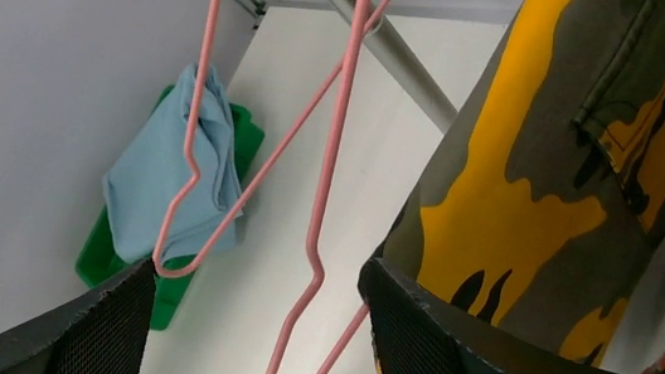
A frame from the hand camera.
Q: How far should you strafe to line up with the yellow trousers at (548, 170)?
A: 13.7 cm to the right.
Q: How far does the TCP still need to travel forward to reach the level of the yellow trousers at (548, 170)?
A: 8.1 cm.
